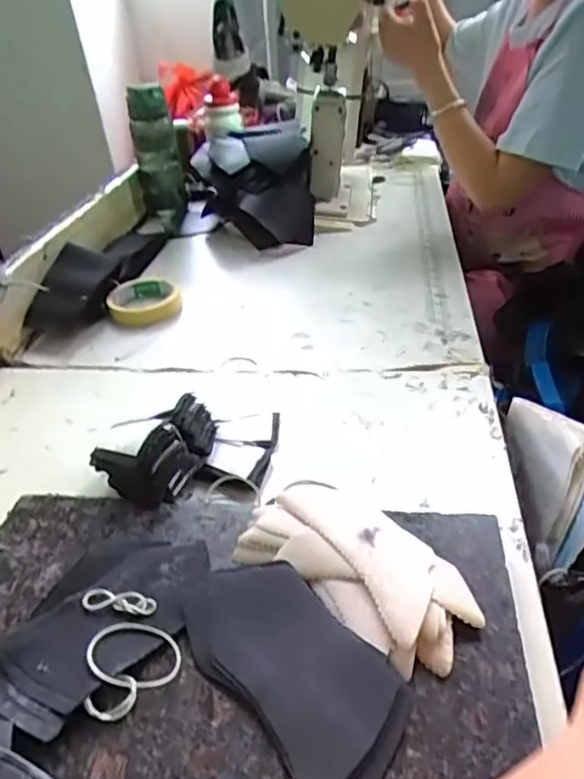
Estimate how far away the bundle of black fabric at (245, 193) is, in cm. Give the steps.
Edge pixels: (261, 125), (260, 250)
Actual size ≈ 19.4 cm
Apparent size = √((261 - 260)² + (250 - 125)²) = 125 px
Focal length ≈ 600 px
Distance = focal length · actual size / apparent size = 600 · 19.4 / 125 = 93.1 cm
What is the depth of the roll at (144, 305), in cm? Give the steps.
Edge pixels: (109, 313), (181, 292)
Actual size ≈ 9.9 cm
Apparent size = √((181 - 109)² + (313 - 292)²) = 75 px
Distance = focal length · actual size / apparent size = 600 · 9.9 / 75 = 79.2 cm
